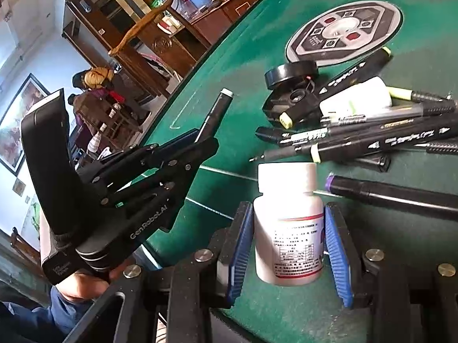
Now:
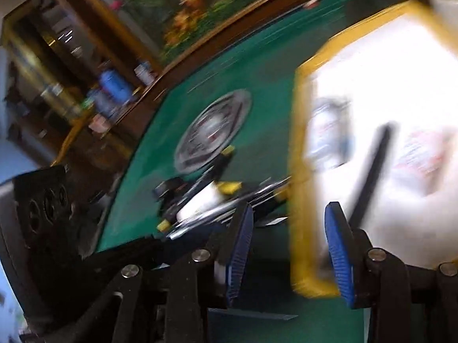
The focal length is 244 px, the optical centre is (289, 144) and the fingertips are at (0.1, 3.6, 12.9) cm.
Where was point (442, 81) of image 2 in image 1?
out of view
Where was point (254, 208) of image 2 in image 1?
[449, 125]
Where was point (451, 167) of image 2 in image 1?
out of view
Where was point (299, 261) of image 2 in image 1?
out of view
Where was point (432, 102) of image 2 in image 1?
out of view
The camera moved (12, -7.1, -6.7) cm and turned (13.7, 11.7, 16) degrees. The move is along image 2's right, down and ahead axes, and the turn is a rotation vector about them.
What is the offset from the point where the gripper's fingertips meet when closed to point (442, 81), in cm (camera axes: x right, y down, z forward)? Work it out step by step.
Same point in image 1: out of view, so can't triangulate
Depth by eye ≈ 19.9 cm
Right of the camera ≈ 15.1 cm
Down from the camera ≈ -6.3 cm
Offset = (right, down, depth) − fingertips = (15.1, -6.3, 19.9) − (0.1, 3.6, 12.9) = (15.0, -9.9, 7.0) cm
Would closing now pinch that exact spot? no
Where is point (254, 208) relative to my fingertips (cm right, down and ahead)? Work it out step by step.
Same point in image 1: (449, 125)
Lens distortion: too large to triangulate
Depth by eye ≈ 24.3 cm
Right of the camera ≈ -3.5 cm
Down from the camera ≈ 6.6 cm
Offset = (right, down, depth) − fingertips = (-3.5, 6.6, 24.3) − (0.1, 3.6, 12.9) = (-3.6, 3.0, 11.4) cm
Would closing now pinch that exact spot? no
